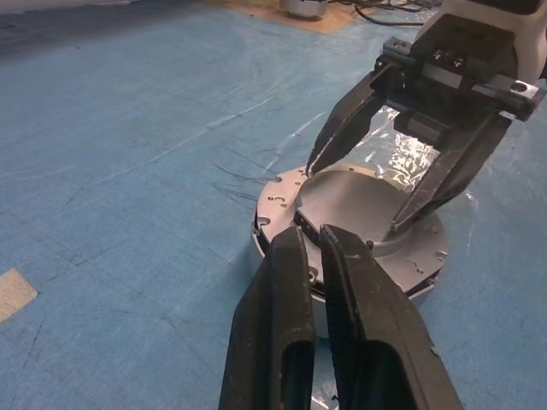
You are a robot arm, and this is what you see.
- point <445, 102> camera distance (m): 0.163
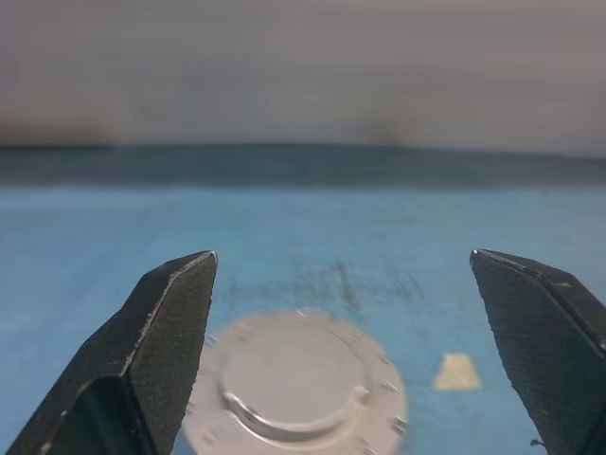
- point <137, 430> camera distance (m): 0.063
